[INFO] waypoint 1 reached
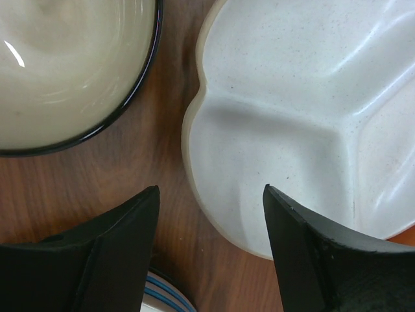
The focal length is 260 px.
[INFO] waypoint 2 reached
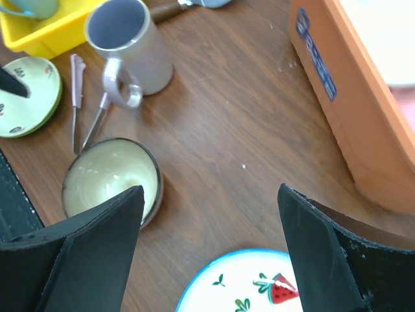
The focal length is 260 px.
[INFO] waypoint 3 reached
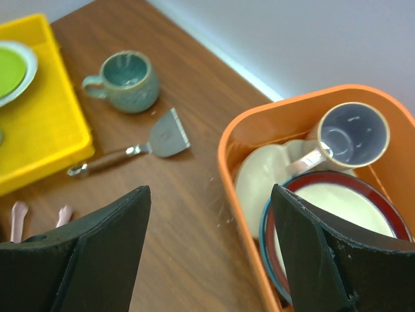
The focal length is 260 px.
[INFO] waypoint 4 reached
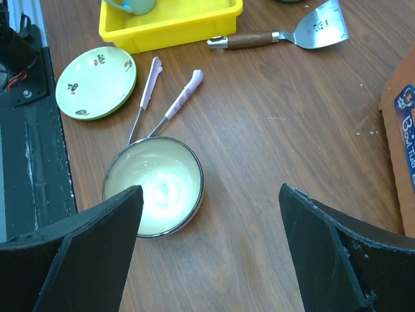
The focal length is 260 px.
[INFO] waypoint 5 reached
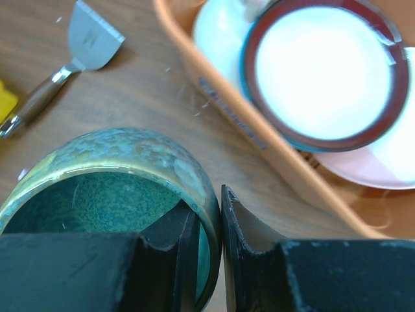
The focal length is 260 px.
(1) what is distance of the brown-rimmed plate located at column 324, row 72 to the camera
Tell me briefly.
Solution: The depth is 31.4 centimetres.
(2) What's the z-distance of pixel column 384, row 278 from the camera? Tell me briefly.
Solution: Looks like 3.1 centimetres.
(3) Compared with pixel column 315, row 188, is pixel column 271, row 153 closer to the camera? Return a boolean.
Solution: false
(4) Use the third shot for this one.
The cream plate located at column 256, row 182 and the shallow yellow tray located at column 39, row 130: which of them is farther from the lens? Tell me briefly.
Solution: Looks like the shallow yellow tray.
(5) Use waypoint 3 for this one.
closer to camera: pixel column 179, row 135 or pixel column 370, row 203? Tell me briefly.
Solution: That's pixel column 370, row 203.
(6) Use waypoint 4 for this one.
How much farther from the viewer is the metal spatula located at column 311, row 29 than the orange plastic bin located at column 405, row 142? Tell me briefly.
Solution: 14.2 centimetres more distance.
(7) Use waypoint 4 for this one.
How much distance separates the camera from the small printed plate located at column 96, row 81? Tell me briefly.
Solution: It's 46.6 centimetres away.
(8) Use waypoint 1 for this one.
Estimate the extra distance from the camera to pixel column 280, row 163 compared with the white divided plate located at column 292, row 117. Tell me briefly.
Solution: Pixel column 280, row 163 is farther by 3.3 centimetres.
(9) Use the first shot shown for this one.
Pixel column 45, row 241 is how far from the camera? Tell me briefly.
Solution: Pixel column 45, row 241 sits about 7.1 centimetres away.
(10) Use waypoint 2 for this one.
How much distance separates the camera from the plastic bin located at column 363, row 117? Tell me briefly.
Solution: Roughly 24.4 centimetres from the viewpoint.
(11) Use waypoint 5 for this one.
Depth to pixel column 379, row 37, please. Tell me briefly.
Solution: Roughly 31.4 centimetres.
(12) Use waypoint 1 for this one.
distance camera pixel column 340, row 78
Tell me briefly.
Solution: 16.2 centimetres, roughly.
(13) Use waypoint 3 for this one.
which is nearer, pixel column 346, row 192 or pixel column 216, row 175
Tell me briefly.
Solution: Going with pixel column 346, row 192.
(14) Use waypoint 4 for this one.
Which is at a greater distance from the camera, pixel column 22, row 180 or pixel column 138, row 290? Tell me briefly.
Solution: Pixel column 22, row 180 is further away.
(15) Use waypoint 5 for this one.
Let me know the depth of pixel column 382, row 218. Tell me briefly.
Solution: About 29.0 centimetres from the camera.
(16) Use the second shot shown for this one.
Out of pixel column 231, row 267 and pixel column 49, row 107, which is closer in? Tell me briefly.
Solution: The nearer one is pixel column 231, row 267.
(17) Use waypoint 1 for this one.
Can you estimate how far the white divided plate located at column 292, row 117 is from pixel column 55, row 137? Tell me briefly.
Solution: Looks like 12.6 centimetres.
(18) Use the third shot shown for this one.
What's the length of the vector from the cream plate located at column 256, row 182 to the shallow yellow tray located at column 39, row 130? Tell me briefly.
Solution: Estimated: 44.4 centimetres.
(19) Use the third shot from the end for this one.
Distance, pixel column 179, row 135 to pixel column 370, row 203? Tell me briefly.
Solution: Close to 33.1 centimetres.
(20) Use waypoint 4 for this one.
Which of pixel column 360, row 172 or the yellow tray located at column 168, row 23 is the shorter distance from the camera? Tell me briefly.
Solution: Pixel column 360, row 172.
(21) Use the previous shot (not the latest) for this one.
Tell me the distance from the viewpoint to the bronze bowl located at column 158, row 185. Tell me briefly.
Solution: About 37.3 centimetres.
